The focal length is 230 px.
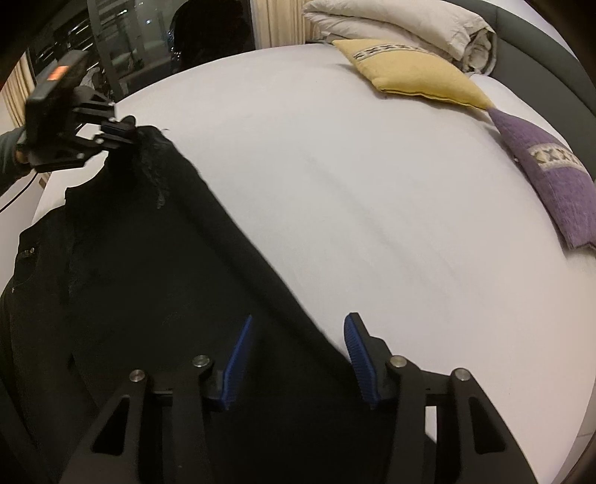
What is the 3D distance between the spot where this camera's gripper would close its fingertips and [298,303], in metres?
0.044

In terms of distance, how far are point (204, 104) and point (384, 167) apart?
44.1 centimetres

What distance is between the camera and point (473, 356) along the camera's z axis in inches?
5.73

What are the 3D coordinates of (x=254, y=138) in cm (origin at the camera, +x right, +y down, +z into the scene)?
(-6.2, -18.1, 31.1)

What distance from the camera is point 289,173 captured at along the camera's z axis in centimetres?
26.2

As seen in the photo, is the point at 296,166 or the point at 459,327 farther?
the point at 296,166

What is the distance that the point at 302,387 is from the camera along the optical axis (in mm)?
140

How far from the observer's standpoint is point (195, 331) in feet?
0.508

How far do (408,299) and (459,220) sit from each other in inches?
5.43

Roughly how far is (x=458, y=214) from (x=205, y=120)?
0.461m

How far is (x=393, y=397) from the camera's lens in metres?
0.062

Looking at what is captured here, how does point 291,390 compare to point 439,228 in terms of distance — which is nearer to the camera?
point 291,390

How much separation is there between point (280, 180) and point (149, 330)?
209mm

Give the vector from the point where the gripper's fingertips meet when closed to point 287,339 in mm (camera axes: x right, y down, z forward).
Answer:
(-6, 23, 27)

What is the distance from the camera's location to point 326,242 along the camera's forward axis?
21.1cm

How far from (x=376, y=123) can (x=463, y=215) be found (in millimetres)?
227

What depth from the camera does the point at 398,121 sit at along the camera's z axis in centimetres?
34.5

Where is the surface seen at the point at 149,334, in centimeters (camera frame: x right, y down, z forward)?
(-11.8, 6.3, 15.0)

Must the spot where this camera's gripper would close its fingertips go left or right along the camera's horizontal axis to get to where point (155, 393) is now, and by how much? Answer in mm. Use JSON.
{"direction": "left", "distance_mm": 51}

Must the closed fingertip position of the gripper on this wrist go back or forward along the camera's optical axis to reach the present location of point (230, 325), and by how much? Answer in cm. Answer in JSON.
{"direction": "forward", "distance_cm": 3.0}

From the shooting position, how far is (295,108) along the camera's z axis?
0.369 metres

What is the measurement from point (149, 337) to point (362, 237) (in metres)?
0.211

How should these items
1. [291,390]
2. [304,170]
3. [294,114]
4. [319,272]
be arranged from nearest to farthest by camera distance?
[291,390]
[319,272]
[304,170]
[294,114]

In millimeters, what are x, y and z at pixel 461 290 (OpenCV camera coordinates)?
(164, 34, 179)

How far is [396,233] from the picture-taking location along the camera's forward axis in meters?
0.214

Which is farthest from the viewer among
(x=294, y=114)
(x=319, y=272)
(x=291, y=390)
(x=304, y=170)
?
(x=294, y=114)

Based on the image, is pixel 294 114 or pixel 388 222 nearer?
pixel 388 222
